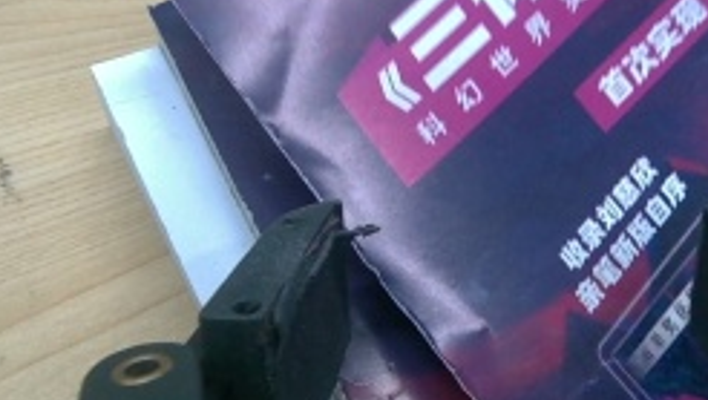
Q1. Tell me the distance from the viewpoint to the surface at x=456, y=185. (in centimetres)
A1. 12.2 cm.

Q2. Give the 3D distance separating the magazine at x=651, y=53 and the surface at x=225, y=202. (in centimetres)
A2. 9.4 cm.

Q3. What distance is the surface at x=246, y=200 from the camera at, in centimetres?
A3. 12.9 cm.

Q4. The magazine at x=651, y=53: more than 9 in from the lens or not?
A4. No.

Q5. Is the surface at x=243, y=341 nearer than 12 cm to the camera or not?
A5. Yes.

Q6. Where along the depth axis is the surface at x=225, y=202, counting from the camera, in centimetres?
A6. 13.7 cm.

